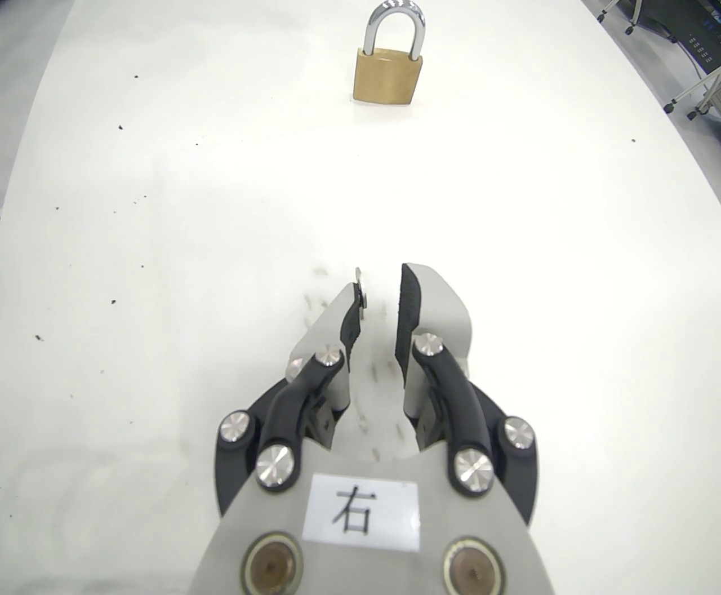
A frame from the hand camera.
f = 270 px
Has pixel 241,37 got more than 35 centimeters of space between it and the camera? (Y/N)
N

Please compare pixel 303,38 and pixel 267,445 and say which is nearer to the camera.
pixel 267,445

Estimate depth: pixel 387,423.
~12.4 centimeters

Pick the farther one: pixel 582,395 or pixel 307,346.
pixel 582,395

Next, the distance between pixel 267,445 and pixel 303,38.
~27.7 centimeters

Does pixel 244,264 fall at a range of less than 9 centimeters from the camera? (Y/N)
N

